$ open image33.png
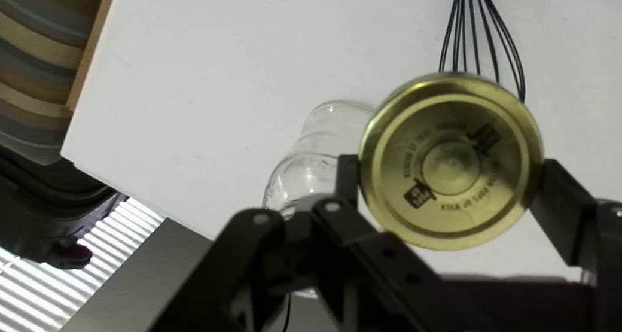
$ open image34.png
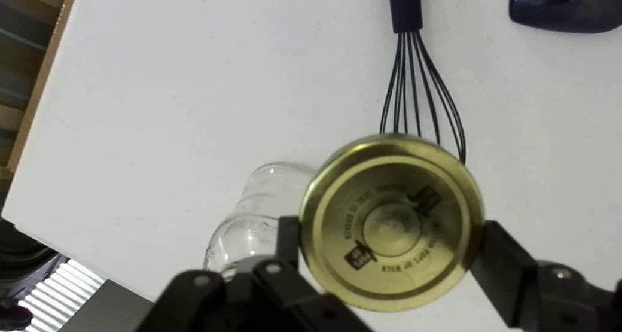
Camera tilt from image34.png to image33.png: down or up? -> down
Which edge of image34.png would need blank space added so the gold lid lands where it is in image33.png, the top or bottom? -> bottom
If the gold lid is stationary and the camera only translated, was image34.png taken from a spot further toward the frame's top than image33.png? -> yes
